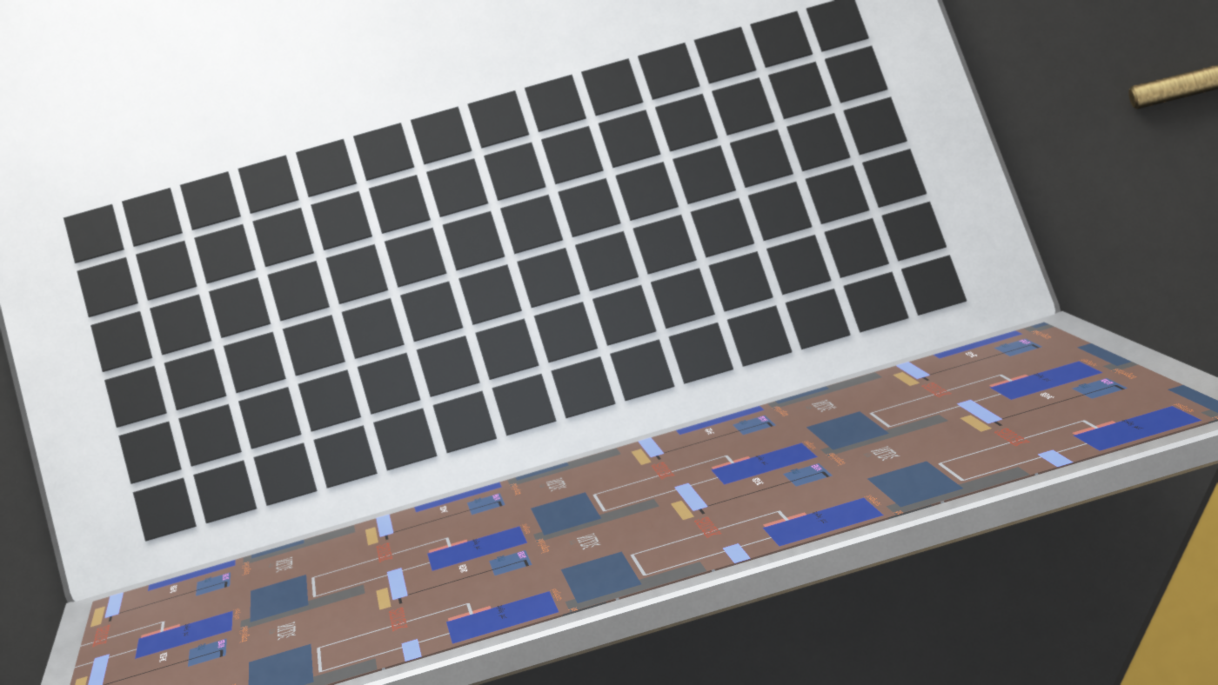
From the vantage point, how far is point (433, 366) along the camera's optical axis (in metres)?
0.86

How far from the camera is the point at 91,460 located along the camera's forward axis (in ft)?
2.80

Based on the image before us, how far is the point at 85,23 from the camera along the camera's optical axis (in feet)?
2.97

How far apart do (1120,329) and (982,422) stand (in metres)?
0.14

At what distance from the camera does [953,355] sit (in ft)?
2.76

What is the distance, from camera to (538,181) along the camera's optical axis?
0.88 m

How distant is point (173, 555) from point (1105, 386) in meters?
0.29

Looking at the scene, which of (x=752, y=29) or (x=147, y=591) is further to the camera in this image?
(x=752, y=29)

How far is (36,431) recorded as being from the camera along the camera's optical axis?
0.86m

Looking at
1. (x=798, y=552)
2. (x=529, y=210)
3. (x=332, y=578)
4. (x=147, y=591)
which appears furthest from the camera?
(x=529, y=210)

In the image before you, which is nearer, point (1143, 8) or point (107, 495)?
point (107, 495)

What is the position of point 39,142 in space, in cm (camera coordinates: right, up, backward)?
(-18.2, 6.4, -89.1)

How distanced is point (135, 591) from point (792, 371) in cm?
21.0

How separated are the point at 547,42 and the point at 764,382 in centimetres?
13.5

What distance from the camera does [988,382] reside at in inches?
31.16

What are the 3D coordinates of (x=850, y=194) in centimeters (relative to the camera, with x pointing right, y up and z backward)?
(7.6, 4.7, -87.8)

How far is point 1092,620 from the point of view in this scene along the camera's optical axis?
0.84m
